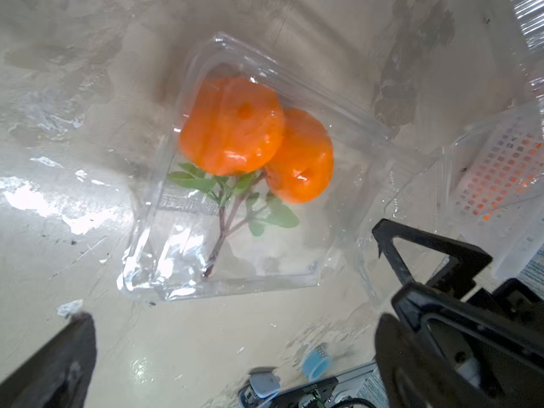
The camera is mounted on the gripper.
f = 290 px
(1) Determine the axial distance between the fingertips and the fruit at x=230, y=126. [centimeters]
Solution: 9.1 centimeters.
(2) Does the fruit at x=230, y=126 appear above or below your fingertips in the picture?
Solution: Above.
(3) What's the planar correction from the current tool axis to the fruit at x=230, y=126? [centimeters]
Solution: 0.4 centimeters left, 3.2 centimeters up.
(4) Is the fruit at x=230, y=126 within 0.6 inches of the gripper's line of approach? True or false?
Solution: false
